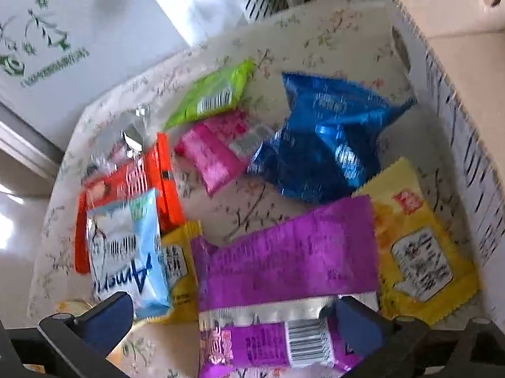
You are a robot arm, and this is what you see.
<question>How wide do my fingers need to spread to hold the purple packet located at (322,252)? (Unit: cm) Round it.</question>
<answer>Around 4 centimeters across.</answer>
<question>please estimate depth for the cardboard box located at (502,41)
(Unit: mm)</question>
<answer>190 millimeters or so.</answer>
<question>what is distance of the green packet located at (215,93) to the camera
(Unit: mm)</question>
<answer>About 273 millimeters.</answer>
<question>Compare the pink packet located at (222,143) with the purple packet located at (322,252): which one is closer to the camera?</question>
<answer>The purple packet.</answer>
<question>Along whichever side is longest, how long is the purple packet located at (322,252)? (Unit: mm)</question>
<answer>My estimate is 95 millimeters.</answer>
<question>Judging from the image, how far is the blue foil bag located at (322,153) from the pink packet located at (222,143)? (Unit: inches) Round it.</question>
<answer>Roughly 4 inches.</answer>
